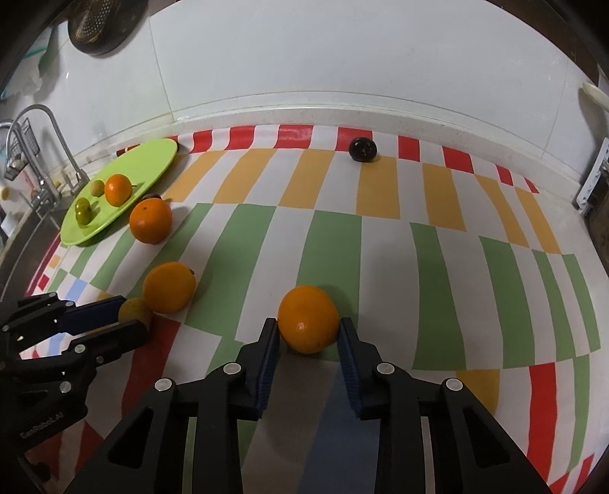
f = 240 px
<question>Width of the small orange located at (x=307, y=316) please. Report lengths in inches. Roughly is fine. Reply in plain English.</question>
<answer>The breadth of the small orange located at (x=307, y=316) is about 1 inch.</answer>
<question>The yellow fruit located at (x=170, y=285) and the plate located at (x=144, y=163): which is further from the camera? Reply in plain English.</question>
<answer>Comparing the plate located at (x=144, y=163) and the yellow fruit located at (x=170, y=285), the more distant object is the plate.</answer>
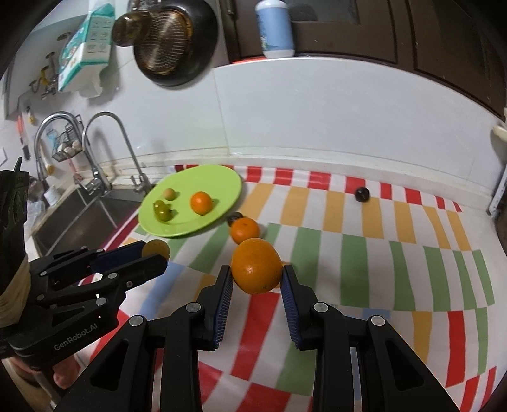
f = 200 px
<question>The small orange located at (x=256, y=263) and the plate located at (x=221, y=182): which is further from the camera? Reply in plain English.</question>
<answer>Comparing the plate located at (x=221, y=182) and the small orange located at (x=256, y=263), the more distant object is the plate.</answer>
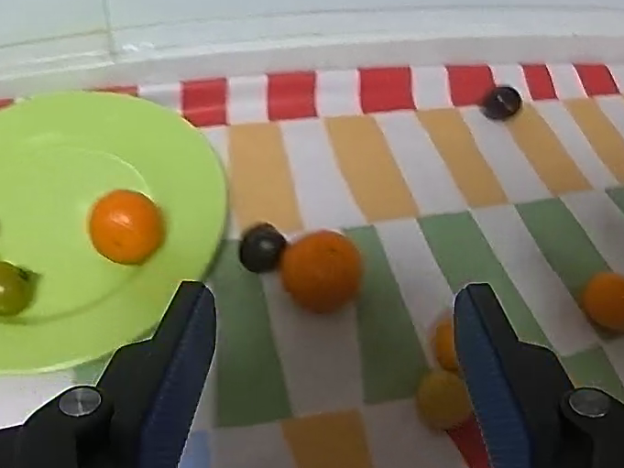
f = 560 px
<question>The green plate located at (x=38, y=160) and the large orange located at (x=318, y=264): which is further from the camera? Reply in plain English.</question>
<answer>Comparing the large orange located at (x=318, y=264) and the green plate located at (x=38, y=160), the more distant object is the green plate.</answer>
